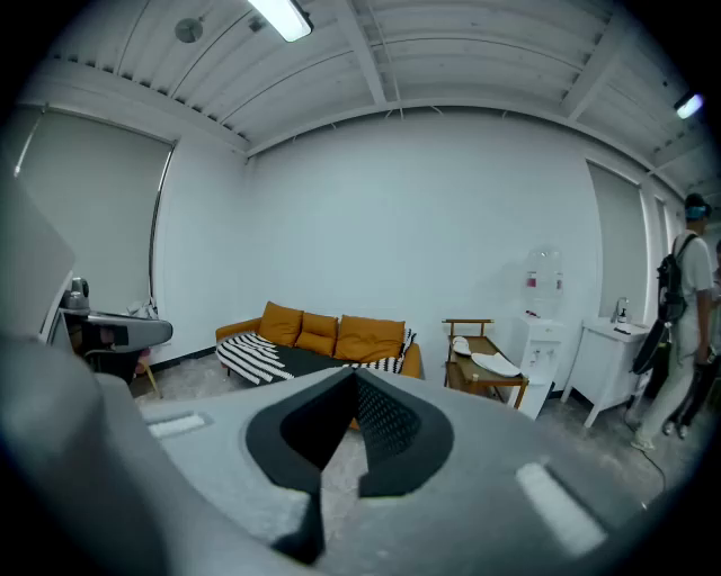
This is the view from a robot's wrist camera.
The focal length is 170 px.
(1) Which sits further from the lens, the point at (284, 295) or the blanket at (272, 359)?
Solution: the point at (284, 295)
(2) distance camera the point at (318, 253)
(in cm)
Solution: 157.0 cm
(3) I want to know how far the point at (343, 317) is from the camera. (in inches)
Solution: 56.2 in
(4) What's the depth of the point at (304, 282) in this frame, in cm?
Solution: 162.5 cm
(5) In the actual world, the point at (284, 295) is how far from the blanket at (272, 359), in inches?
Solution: 28.3 in
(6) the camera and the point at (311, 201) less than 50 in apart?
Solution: no
